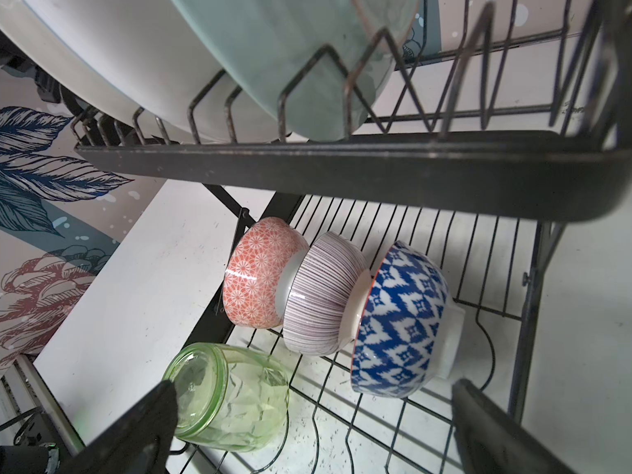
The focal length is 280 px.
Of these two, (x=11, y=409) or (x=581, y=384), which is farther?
(x=11, y=409)

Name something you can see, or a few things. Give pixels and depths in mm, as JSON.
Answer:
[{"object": "striped bowl", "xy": [322, 295], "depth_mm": 215}, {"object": "blue bowl", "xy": [398, 320], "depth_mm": 174}, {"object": "pink bowl", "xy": [259, 274], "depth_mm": 250}]

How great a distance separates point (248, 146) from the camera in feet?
0.30

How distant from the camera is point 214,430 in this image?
206 millimetres

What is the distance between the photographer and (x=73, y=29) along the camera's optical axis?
0.08 meters

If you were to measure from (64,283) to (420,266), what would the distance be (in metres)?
0.77

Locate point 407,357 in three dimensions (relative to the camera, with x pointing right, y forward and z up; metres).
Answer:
(0.057, 0.173, -0.070)

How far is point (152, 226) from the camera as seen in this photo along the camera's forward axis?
607 mm

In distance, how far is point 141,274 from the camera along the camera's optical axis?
0.53 meters

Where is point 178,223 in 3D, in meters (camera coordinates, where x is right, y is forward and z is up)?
(-0.284, 0.566, 0.026)

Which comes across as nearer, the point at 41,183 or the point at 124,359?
the point at 124,359

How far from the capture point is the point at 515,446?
2.52 inches

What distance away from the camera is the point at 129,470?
0.249ft

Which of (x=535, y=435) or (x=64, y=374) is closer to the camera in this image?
(x=535, y=435)

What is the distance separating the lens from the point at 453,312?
193mm

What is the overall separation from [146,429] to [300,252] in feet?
0.67

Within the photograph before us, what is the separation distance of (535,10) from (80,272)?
97.6 cm

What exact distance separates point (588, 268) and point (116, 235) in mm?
858
